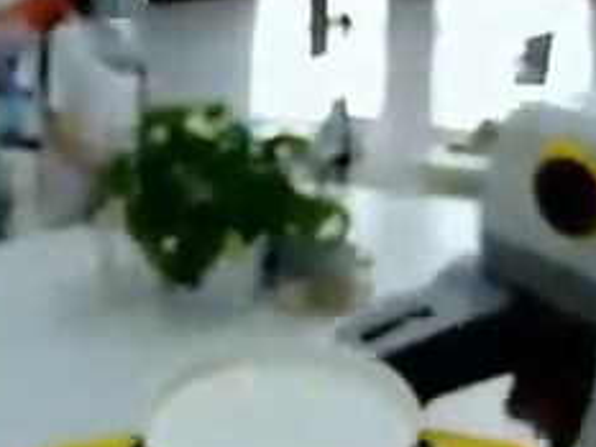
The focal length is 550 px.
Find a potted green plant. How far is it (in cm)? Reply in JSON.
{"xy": [208, 195], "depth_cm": 71.3}
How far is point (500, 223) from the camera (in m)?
0.166
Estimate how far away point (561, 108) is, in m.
0.142
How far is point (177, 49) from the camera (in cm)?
680.6
